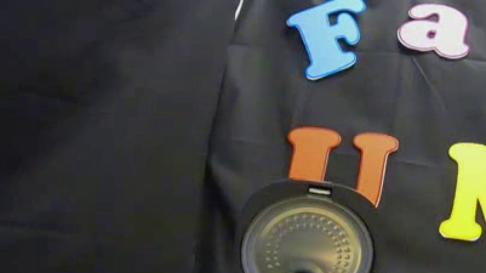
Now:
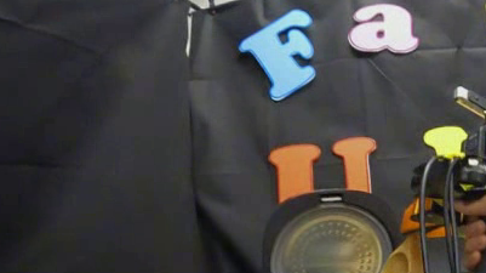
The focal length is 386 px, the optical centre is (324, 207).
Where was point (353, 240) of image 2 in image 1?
[333, 239]
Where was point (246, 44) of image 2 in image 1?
[294, 19]
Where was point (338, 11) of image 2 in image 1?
[395, 3]
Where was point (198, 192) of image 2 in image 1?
[211, 154]
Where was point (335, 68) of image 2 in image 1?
[377, 60]
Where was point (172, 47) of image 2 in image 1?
[221, 9]
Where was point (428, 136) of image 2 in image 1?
[454, 149]
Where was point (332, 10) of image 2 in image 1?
[389, 1]
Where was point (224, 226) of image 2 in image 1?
[228, 193]
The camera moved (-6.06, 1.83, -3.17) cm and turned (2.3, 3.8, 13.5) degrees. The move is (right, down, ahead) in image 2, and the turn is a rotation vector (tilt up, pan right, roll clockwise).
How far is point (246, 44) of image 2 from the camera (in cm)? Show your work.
In image 1: (294, 19)
Lens distortion: too large to triangulate
Estimated depth ≈ 123.6 cm
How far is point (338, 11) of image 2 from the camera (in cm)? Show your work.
In image 1: (395, 3)
Lens distortion: too large to triangulate
Estimated depth ≈ 117.0 cm
